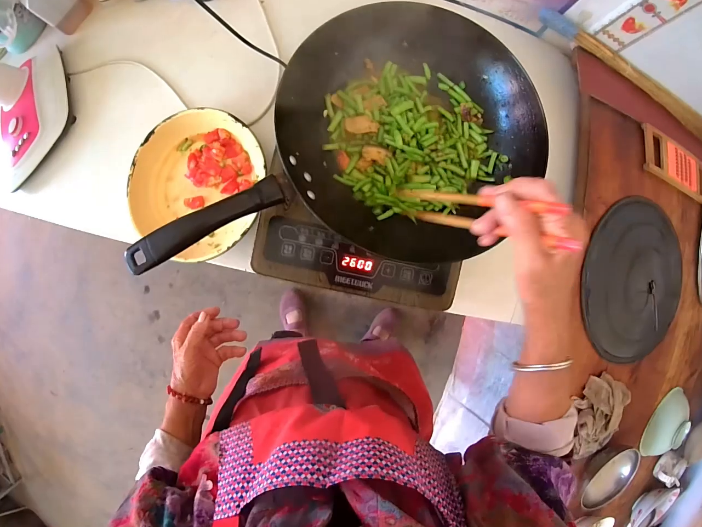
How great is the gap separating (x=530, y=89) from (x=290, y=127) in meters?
0.299

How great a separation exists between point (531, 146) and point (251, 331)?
3.454ft

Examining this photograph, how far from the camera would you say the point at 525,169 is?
0.374 metres

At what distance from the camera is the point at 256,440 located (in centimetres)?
25.6

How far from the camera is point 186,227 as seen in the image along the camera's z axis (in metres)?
0.297

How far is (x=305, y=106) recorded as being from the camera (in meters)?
0.360

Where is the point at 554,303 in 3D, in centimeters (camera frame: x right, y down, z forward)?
(15.1, 3.0, 21.7)

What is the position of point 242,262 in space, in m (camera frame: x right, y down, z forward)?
(-0.157, -0.001, 0.469)

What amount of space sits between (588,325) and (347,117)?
19.17 inches

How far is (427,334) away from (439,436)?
1.285 feet

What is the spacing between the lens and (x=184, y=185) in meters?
0.466

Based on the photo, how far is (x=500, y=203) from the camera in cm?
22.1

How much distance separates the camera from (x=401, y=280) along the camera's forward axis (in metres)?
0.441

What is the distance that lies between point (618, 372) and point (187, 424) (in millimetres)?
695

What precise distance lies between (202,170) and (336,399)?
369 millimetres

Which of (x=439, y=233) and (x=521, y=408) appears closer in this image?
(x=521, y=408)

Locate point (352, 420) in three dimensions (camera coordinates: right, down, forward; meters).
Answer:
(0.002, 0.129, 0.258)

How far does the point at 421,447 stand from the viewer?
10.96 inches

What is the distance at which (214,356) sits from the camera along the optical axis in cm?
42.2

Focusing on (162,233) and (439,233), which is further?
(439,233)
